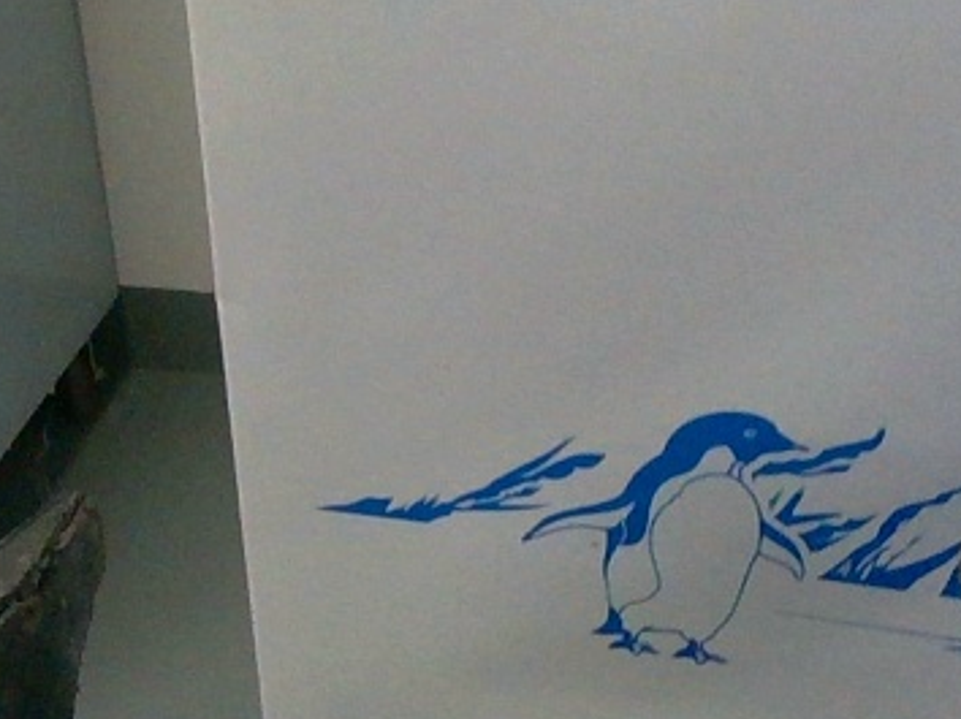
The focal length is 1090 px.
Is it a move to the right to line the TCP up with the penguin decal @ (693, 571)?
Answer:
yes
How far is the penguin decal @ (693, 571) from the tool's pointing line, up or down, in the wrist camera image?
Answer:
down by 22.7 centimetres
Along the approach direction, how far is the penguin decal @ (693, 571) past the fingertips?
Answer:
roughly 23.7 centimetres
